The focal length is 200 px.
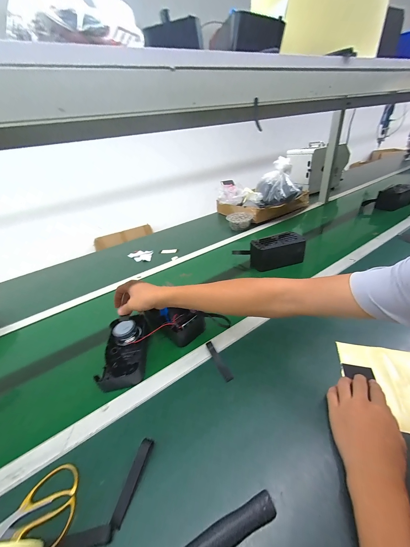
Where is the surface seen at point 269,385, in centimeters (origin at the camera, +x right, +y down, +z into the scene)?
(12.5, 21.8, 39.8)

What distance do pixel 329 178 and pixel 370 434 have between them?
4.870 ft

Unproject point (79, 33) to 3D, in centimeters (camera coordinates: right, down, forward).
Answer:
(-12.4, -23.6, 20.1)

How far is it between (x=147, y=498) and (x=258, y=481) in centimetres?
15.7

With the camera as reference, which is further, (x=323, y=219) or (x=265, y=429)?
(x=323, y=219)

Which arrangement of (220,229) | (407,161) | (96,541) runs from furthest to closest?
(407,161) → (220,229) → (96,541)

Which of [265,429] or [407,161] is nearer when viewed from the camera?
[265,429]

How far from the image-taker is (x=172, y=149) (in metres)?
1.84

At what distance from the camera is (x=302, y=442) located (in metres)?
0.32

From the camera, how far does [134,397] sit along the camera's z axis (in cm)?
40.5

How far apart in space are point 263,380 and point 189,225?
3.378 ft

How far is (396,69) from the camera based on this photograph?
1.486 feet

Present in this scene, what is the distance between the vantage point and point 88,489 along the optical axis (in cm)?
30.2

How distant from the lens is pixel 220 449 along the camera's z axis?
1.051ft

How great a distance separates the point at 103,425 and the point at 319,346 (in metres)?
0.46

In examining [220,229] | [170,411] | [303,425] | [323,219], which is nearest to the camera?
[303,425]

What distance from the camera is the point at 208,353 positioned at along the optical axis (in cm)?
45.5

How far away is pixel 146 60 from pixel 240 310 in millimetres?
373

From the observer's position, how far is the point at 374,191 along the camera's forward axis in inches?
64.41

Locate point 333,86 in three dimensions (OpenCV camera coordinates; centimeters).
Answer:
(24.1, -35.0, 38.4)

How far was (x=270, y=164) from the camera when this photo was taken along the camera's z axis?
243.4 centimetres

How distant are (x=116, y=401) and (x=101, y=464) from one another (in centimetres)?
9.3
